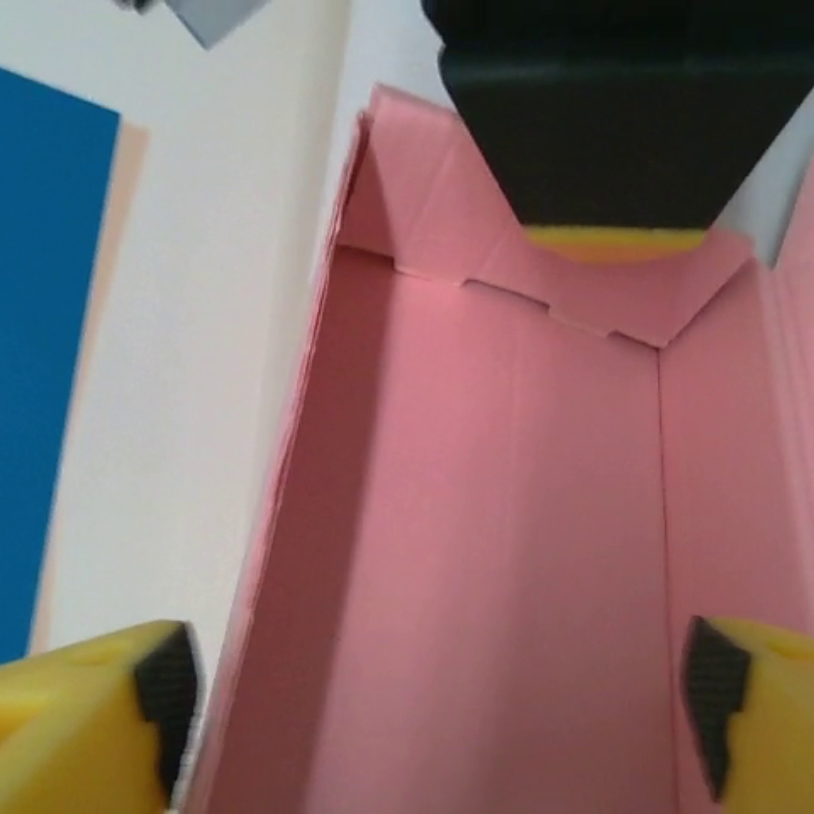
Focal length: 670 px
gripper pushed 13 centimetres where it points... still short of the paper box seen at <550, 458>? No.
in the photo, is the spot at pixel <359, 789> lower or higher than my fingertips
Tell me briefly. In the photo, the spot at pixel <359, 789> appears lower than the fingertips.
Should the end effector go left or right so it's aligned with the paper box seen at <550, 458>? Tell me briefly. In this image, the paper box seen at <550, 458> sits on the gripper's right.
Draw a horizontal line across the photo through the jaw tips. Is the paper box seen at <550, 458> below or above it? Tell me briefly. The paper box seen at <550, 458> appears above the jaw tips in the photo.
